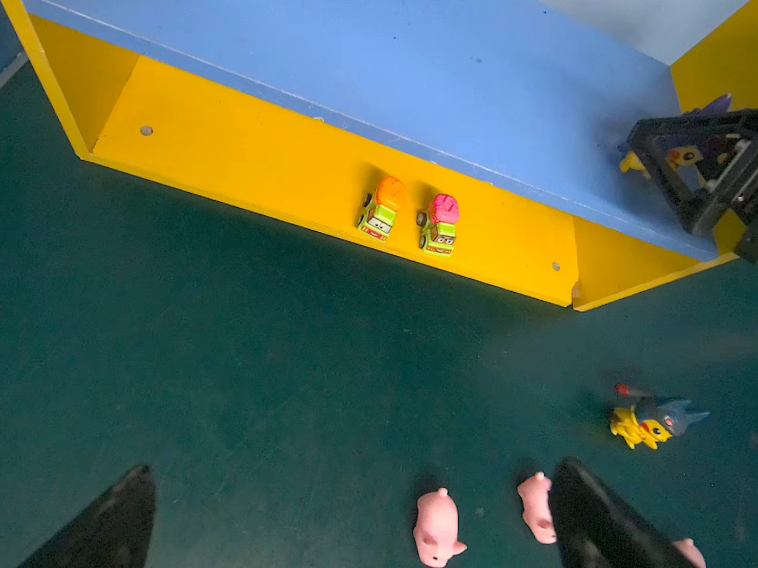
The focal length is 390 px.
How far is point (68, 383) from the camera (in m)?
0.27
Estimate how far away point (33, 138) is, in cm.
31.5
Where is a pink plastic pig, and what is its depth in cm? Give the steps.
Position in the image: (437, 527)
Edge pixels: (414, 535), (457, 523)
Apparent span = √((457 − 414)² + (535 − 523)²) = 45 px
True span ≈ 3.2 cm
Depth = focal length × true span / apparent span = 390 × 3.2 / 45 = 27.7 cm
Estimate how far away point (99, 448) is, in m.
0.26
